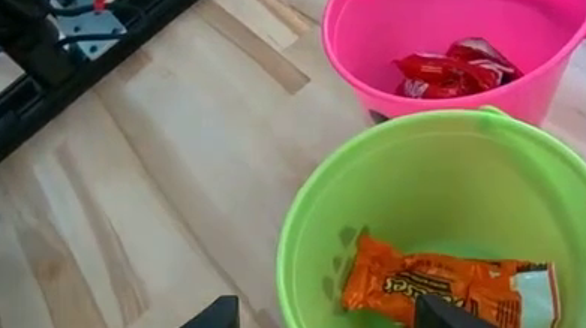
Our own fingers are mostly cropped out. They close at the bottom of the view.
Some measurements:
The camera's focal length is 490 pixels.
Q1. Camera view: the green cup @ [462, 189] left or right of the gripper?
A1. right

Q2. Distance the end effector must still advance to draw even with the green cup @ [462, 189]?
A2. 17.3 cm

